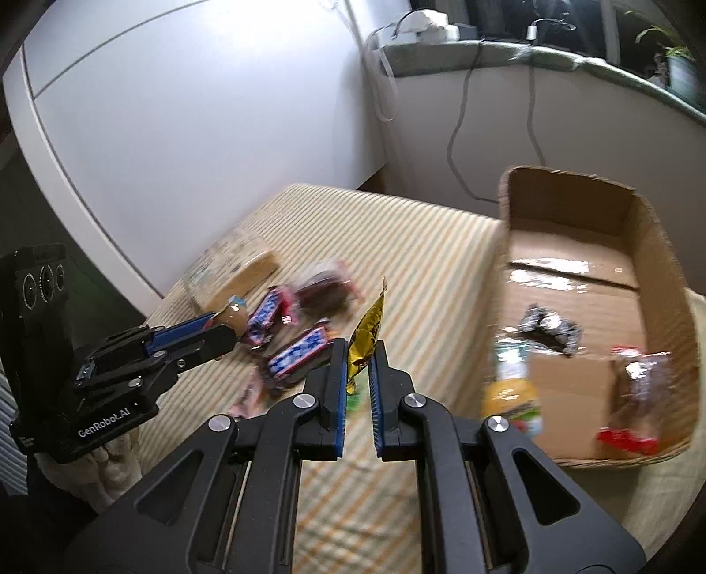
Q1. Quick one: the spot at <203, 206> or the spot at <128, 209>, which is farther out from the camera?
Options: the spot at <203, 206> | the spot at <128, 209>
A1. the spot at <203, 206>

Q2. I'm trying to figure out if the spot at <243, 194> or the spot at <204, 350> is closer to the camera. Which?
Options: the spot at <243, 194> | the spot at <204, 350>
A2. the spot at <204, 350>

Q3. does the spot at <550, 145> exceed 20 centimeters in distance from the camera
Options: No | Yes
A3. Yes

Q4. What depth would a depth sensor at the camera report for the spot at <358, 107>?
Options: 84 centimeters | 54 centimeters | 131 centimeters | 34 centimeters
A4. 54 centimeters

